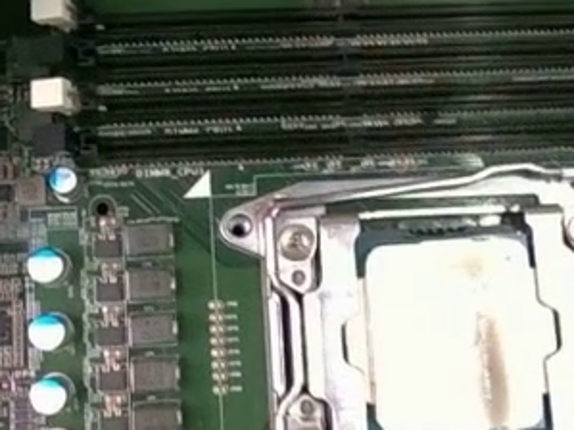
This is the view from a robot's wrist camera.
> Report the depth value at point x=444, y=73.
19.5 cm
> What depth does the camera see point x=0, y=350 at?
17.3 cm
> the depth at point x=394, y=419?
17.4 cm
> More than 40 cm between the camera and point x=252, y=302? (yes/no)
no
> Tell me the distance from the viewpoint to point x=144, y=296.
17.2 cm
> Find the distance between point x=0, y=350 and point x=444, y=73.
12.8 cm
